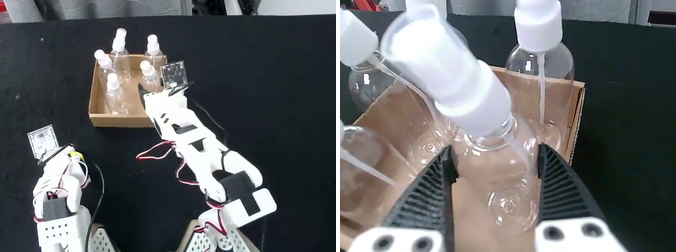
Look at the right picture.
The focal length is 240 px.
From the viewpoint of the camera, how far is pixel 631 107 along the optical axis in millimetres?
219

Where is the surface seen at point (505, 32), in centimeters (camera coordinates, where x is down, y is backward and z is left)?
(-12.2, -32.1, 0.0)

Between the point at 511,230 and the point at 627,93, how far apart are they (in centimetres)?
16.5

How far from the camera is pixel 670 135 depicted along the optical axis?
19.5 cm

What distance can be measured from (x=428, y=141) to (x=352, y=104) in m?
0.122

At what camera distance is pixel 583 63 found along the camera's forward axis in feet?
0.859

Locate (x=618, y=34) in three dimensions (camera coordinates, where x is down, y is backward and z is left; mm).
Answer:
(-105, -283, -135)

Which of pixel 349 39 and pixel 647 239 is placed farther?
pixel 647 239

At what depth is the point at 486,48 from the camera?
1.003 ft

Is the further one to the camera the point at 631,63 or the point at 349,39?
the point at 631,63

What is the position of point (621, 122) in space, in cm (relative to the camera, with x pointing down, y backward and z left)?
(-0.1, -21.0, -10.1)

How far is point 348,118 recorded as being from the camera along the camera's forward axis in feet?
0.861

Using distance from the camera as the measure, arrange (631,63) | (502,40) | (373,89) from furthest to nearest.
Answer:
1. (502,40)
2. (631,63)
3. (373,89)

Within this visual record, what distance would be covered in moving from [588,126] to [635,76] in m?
0.081

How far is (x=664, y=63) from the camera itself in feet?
0.804

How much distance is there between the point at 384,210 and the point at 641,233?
18.7 centimetres

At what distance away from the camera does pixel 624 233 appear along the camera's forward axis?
0.158 metres

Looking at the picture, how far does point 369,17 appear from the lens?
0.410m

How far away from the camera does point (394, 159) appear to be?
211 mm

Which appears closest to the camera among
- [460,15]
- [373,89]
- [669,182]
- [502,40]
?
[373,89]

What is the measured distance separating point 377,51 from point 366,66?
11 millimetres

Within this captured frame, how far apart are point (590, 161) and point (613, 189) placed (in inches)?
1.05

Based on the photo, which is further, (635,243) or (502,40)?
(502,40)
